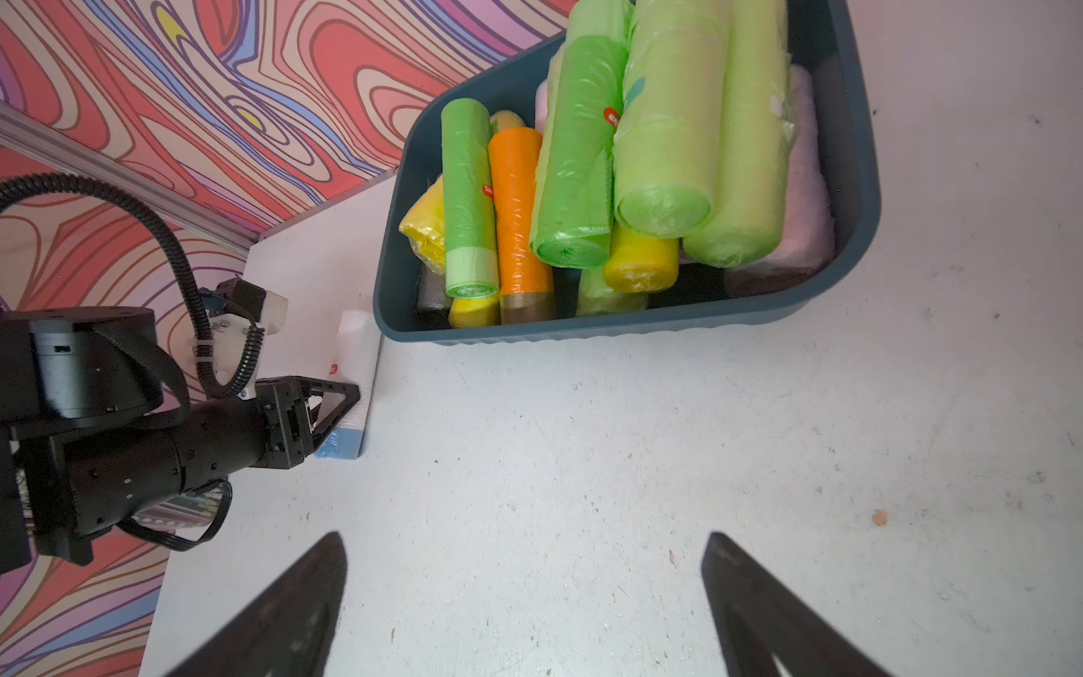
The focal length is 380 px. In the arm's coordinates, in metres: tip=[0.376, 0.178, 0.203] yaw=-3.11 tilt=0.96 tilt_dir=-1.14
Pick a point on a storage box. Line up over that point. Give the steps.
Storage box: pixel (586, 328)
Where the gripper would land: (663, 527)
Error right in the image ≈ -0.020 m
Error up in the image ≈ 0.107 m
Image right, in the arm's axes = (cos(yaw), sin(yaw)) = (cos(-3.11), sin(-3.11)) = (-1.000, -0.032)
Image up, in the arm's axes = (-sin(yaw), cos(yaw)) = (0.032, -1.000)
Move = error right · image right + error up · image up = -0.020 · (-1.000, -0.032) + 0.107 · (0.032, -1.000) = (0.023, -0.106) m
Goal = tip + move = (0.376, 0.178) + (0.023, -0.106) = (0.399, 0.072) m
Distance to move = √(0.023² + (-0.106)²) = 0.108 m
Lined up to begin with (within 0.02 m)? 0.108 ≥ 0.02, so no
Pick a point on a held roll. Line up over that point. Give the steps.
Held roll: pixel (354, 374)
Where the gripper would land: (663, 527)
Error right in the image ≈ -0.315 m
Error up in the image ≈ 0.137 m
Image right, in the arm's axes = (cos(yaw), sin(yaw)) = (cos(-3.11), sin(-3.11)) = (-1.000, -0.032)
Image up, in the arm's axes = (-sin(yaw), cos(yaw)) = (0.032, -1.000)
Move = error right · image right + error up · image up = -0.315 · (-1.000, -0.032) + 0.137 · (0.032, -1.000) = (0.319, -0.127) m
Goal = tip + move = (0.376, 0.178) + (0.319, -0.127) = (0.695, 0.051) m
Distance to move = √(0.319² + (-0.127)²) = 0.343 m
Lined up to begin with (within 0.02 m)? 0.343 ≥ 0.02, so no
